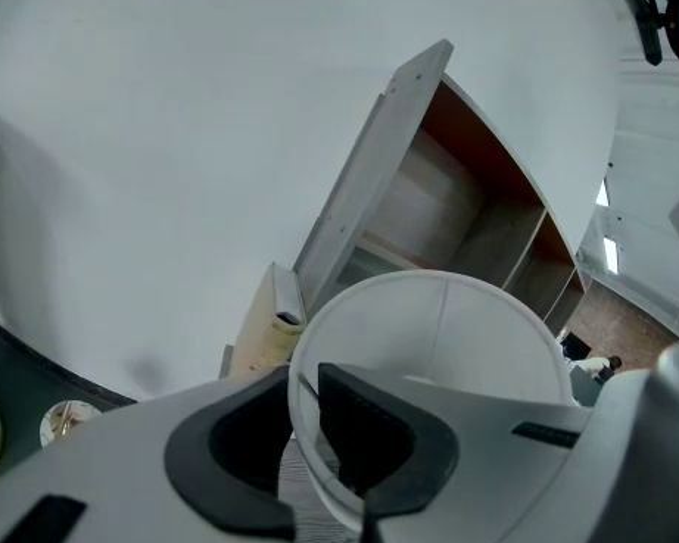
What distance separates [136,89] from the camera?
0.184m

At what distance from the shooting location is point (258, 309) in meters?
0.323

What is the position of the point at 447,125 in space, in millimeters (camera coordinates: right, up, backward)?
(167, 212, -287)

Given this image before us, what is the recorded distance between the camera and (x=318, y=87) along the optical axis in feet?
0.895

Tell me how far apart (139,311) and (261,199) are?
34.2 cm

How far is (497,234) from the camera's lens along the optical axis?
408 millimetres

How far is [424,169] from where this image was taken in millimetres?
376

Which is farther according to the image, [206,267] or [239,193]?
[206,267]

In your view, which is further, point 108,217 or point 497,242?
point 497,242

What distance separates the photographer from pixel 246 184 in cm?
30.6

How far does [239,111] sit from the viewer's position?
0.256 meters

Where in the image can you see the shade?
[473,330]

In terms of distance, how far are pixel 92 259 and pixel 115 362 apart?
0.285m

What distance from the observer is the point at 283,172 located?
314 millimetres

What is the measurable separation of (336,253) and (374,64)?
31.5 cm

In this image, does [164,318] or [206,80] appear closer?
[206,80]

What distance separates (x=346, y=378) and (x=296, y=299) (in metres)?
0.215

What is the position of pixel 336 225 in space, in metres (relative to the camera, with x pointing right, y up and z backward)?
(-0.003, 0.061, -0.295)
